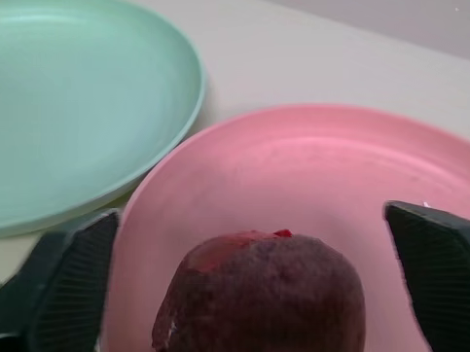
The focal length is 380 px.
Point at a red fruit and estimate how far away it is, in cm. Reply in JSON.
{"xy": [261, 331], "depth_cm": 8.7}
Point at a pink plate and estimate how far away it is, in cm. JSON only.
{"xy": [374, 178], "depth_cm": 19.2}
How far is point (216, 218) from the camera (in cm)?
16.6
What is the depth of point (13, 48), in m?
0.245
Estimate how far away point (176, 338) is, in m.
0.092
